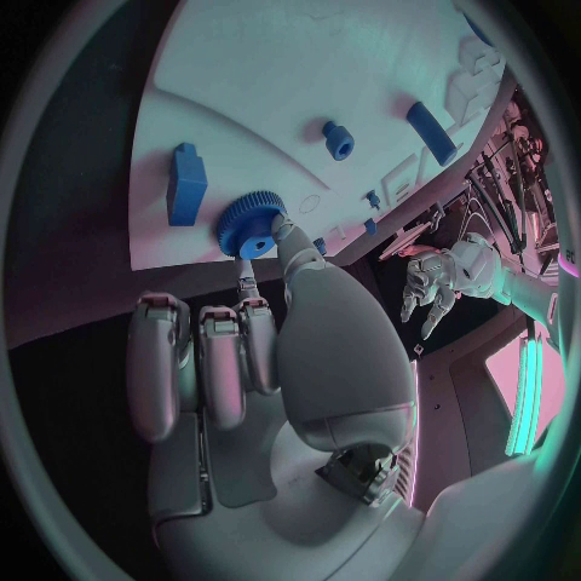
- Measure how far the spot at pixel x=367, y=218 and the blue gear at x=251, y=224 are from each other.
- Estimated: 9.6 inches.
- Compute the depth difference, the blue gear at x=251, y=224 minus the spot at pixel x=351, y=144.
- The blue gear at x=251, y=224 is 1.8 inches farther back.
- Is the spot at pixel x=256, y=217 out past 3.2 inches from the camera? (yes/no)
- yes
- Please report the distance between the lens and the spot at pixel x=367, y=218.
- Roughly 10.5 inches from the viewpoint.
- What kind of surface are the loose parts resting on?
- A smooth white board or tabletop
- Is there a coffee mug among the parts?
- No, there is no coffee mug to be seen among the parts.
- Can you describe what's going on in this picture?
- A grey robotic hand is reaching toward a white surface and holding a blue gear with its fingertips. Several other blue parts of different shapes are spread around it, and a second robotic hand is visible off to the right. The scene is dim, with pinkish light and a glowing teal strip on the right.
